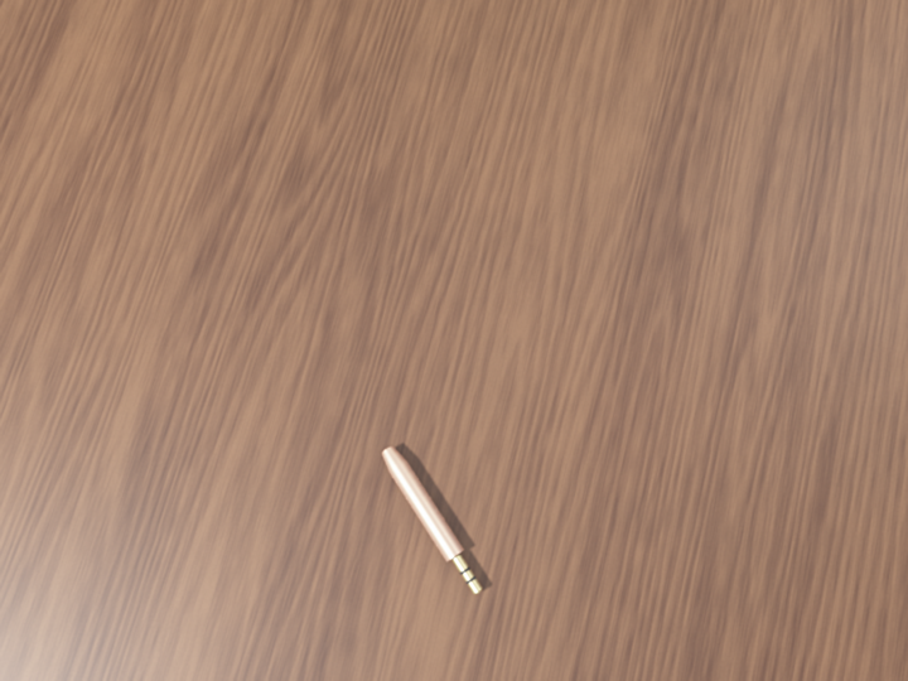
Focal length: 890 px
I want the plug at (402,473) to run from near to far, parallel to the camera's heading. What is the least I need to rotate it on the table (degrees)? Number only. 31
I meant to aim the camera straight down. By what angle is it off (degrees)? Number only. 14
